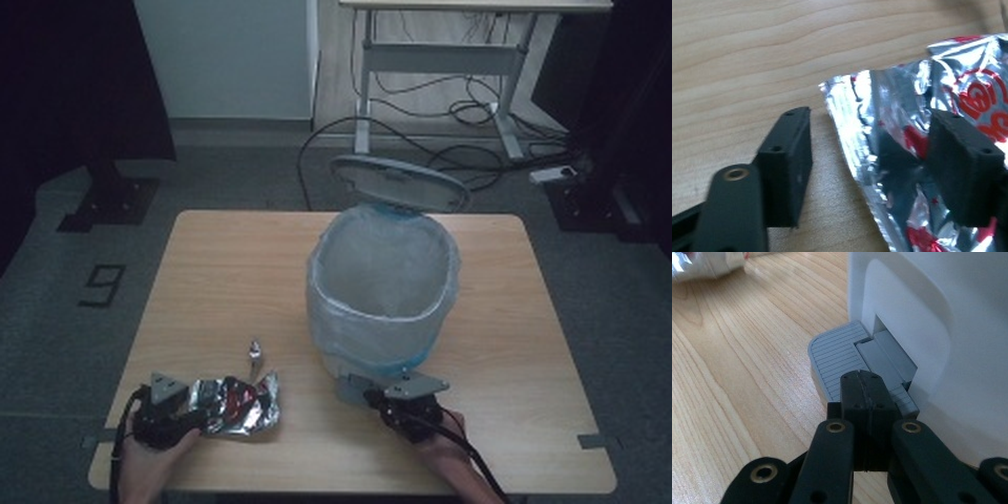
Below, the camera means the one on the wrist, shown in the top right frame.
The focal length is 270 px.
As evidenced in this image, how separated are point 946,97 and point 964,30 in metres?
0.066

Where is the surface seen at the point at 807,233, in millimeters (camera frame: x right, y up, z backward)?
(-12, -40, -98)

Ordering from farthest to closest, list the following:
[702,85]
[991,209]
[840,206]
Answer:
[702,85], [840,206], [991,209]

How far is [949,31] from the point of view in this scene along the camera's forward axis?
14.8 centimetres

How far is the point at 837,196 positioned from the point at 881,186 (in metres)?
0.022

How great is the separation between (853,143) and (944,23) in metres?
0.103

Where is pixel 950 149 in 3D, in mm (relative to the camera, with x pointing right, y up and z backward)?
(35, -7, -81)

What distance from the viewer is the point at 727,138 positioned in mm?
116

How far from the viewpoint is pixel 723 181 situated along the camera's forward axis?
0.069 meters

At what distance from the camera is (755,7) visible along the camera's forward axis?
154 millimetres

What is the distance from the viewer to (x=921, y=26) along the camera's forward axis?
150 mm

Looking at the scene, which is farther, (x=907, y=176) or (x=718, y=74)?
(x=718, y=74)

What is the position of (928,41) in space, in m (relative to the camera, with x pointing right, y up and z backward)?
(0.048, 0.046, -0.145)

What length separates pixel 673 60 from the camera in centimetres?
13.6

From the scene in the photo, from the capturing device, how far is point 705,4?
0.510ft

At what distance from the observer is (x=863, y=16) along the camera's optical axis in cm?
15.3

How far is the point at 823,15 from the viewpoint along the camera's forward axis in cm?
15.3

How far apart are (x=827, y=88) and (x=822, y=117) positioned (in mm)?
23

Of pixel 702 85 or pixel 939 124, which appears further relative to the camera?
pixel 702 85

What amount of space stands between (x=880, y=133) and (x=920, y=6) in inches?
4.01

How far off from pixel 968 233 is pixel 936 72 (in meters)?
0.064

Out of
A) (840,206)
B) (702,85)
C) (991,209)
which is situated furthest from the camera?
(702,85)
